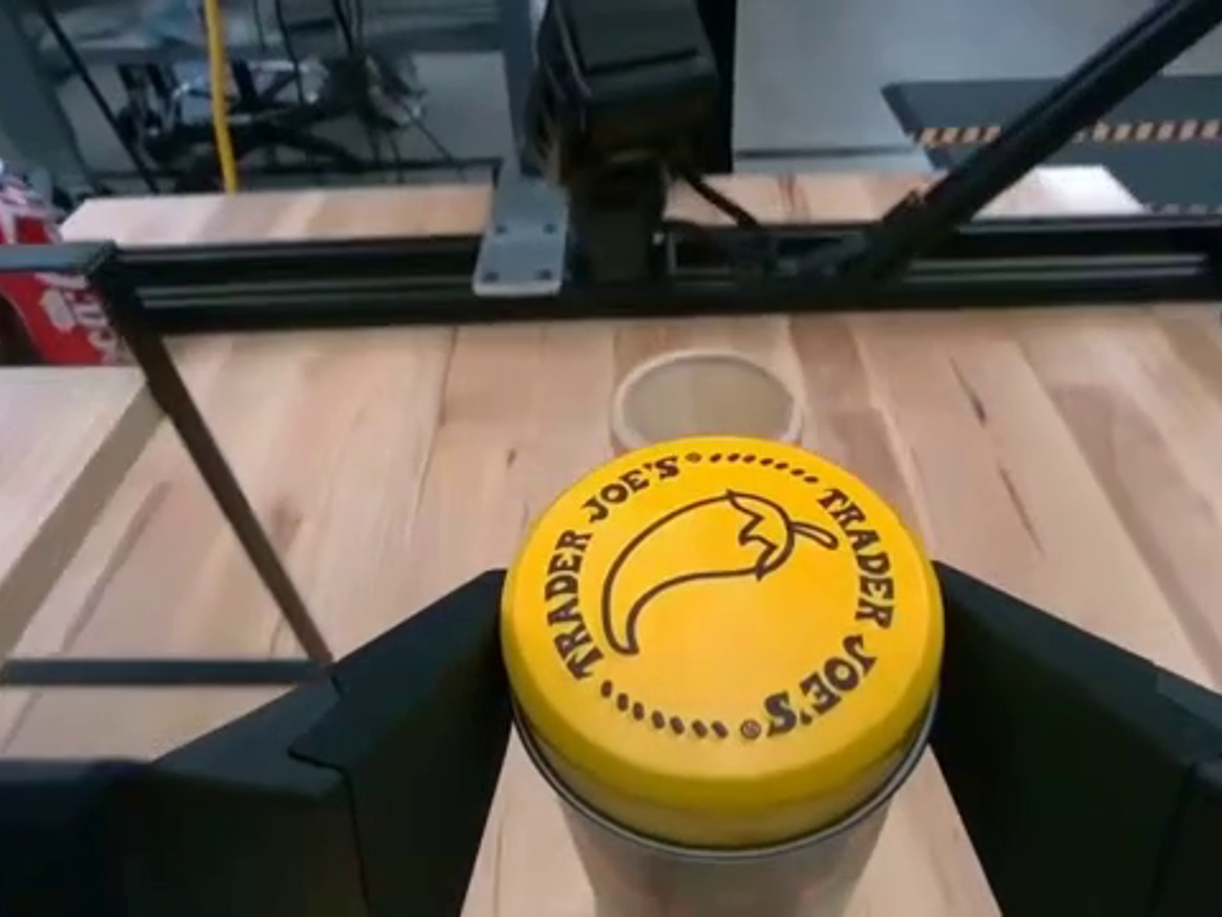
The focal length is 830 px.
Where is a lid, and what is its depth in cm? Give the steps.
Position in the image: (724, 625)
Opposite edges: (502, 643), (940, 643)
Size in the image = 940 - 502 = 438 px
True size ~ 4.5 cm
Depth = focal length * true size / size in the image = 830 * 4.5 / 438 = 8.5 cm
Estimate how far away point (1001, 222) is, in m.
0.516
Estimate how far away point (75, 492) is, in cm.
18.1
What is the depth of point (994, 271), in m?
0.478
